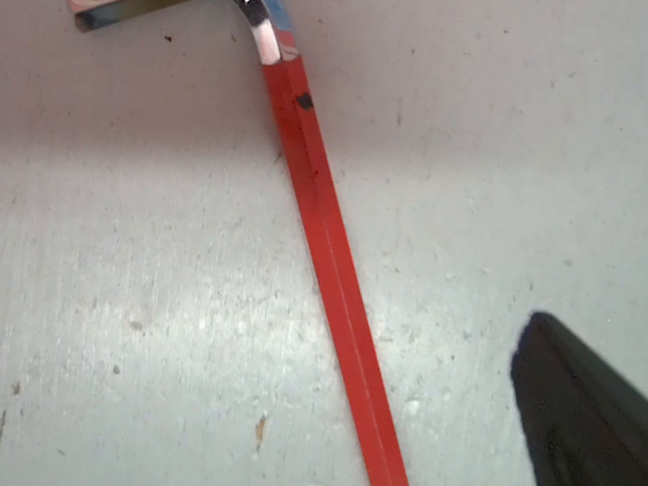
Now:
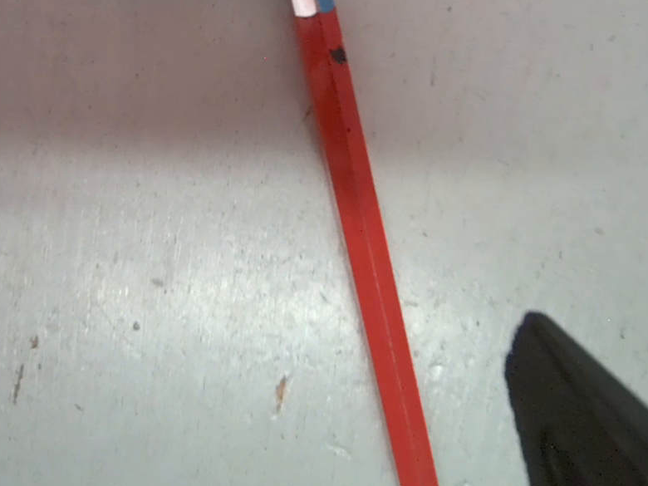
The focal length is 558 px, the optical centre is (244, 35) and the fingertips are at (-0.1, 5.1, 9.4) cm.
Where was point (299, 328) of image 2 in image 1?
[277, 367]
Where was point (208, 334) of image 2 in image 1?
[187, 375]
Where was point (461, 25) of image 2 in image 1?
[425, 66]
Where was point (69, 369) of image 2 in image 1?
[51, 414]
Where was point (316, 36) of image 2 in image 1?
[283, 83]
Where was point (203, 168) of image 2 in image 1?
[178, 211]
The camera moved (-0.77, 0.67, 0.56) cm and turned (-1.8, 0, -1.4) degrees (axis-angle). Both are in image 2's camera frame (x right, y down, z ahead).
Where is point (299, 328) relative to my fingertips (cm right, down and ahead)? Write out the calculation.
Match in image 1: (277, 367)
Lens distortion: small
Without the rotation = (277, 367) rotated by (1.8, 0, 1.4) degrees = (269, 344)
Parallax in x = 269 - 299 = -30 px
Pixels from centre = 269 - 244 = 25 px
Depth = (focal length * move right - pixels from centre * move ahead) / parallax = (558 * (-0.77) - 25 * 0.56) / (-30) = (-429.66 - 14) / (-30) = -443.66 / (-30) = 14.8 cm
Right of the camera: about 1.5 cm
Down from the camera: about 7.3 cm
From the fingertips = (right, down, depth) - fingertips = (1.5, 7.3, 14.8) - (-0.1, 5.1, 9.4) = (1.6, 2.2, 5.4) cm
Would the fingertips close on that exact spot? no
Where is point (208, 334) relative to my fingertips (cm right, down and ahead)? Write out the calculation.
Match in image 1: (187, 375)
Lens distortion: small
Without the rotation = (187, 375) rotated by (1.8, 0, 1.4) degrees = (180, 350)
Parallax in x = 180 - 208 = -28 px
Pixels from centre = 180 - 244 = -64 px
Depth = (focal length * move right - pixels from centre * move ahead) / parallax = (558 * (-0.77) - (-64) * 0.56) / (-28) = (-429.66 - (-35.84)) / (-28) = -393.82 / (-28) = 14.1 cm
Right of the camera: about -0.9 cm
Down from the camera: about 7.1 cm
From the fingertips = (right, down, depth) - fingertips = (-0.9, 7.1, 14.1) - (-0.1, 5.1, 9.4) = (-0.8, 2.0, 4.7) cm
Would the fingertips close on that exact spot? no
